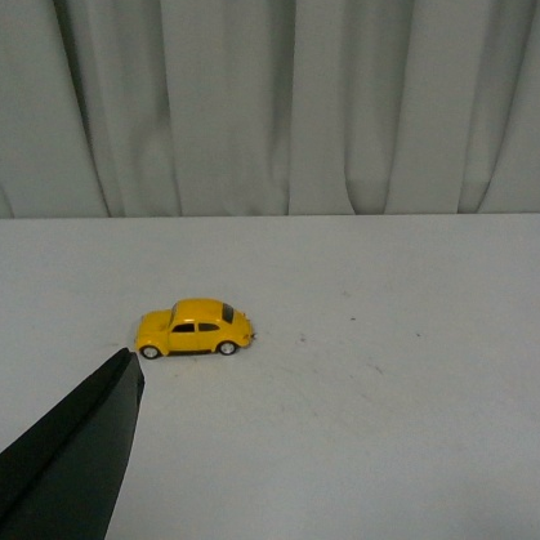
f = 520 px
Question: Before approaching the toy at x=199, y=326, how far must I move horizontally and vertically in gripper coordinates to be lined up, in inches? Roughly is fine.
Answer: Left 3 in, down 8 in.

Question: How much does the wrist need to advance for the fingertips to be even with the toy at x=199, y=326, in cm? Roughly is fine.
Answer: 26 cm.

